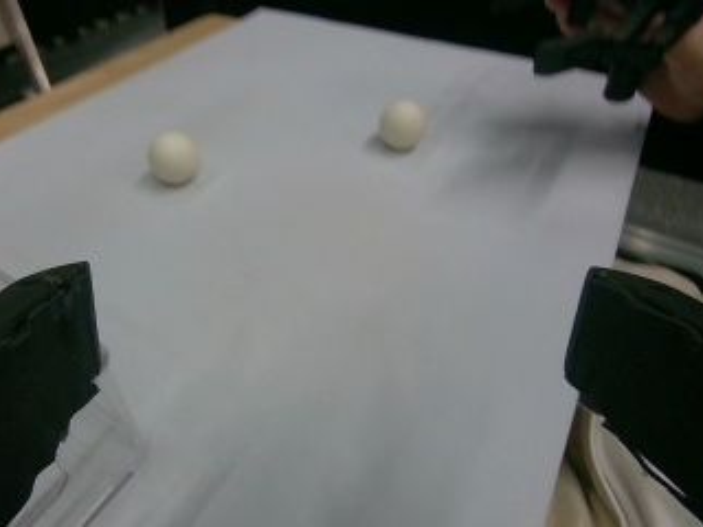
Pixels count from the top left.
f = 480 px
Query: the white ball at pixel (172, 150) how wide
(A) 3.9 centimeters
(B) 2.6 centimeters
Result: A
